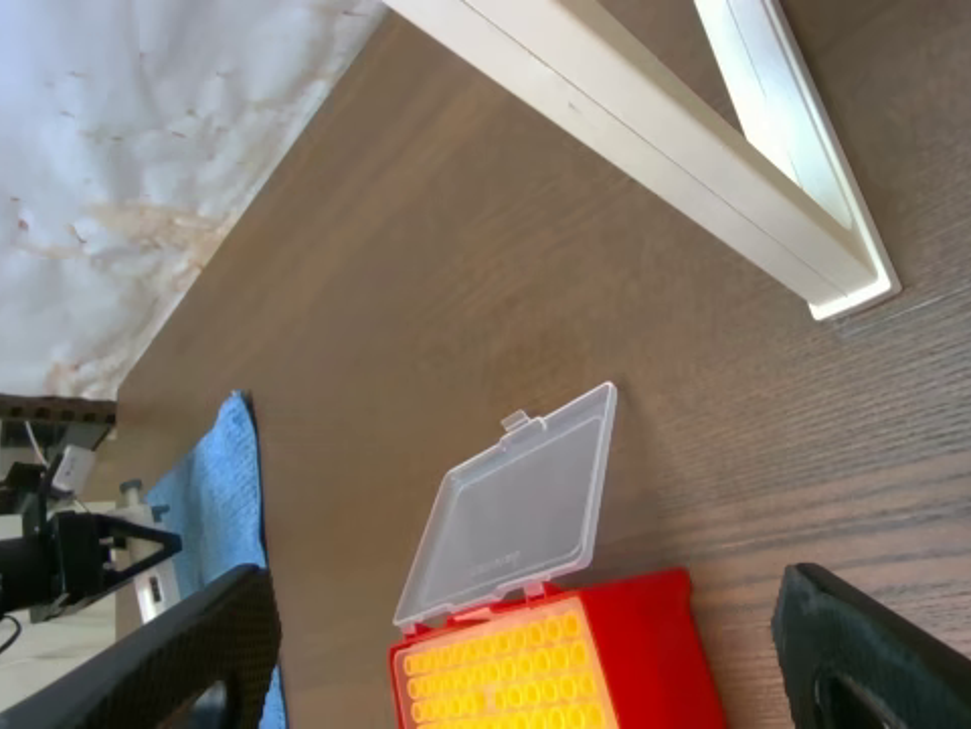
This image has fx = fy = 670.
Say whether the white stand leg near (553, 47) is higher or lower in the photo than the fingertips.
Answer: In the photo, the white stand leg near (553, 47) appears higher than the fingertips.
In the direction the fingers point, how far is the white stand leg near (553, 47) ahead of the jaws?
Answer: 70 millimeters more.
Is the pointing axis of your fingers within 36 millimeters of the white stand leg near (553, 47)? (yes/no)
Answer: no
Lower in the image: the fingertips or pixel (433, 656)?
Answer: In the image, pixel (433, 656) appears lower than the fingertips.
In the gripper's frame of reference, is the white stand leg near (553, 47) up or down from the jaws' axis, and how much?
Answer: Move the gripper 68 millimeters up.
